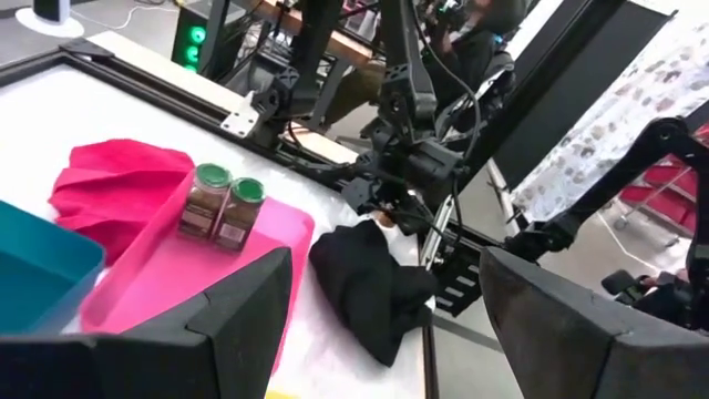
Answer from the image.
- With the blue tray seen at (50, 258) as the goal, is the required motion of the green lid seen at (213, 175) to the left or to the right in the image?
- left
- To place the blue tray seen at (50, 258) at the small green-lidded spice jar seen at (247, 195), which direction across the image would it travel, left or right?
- right
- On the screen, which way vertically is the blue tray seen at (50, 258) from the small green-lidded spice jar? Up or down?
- down
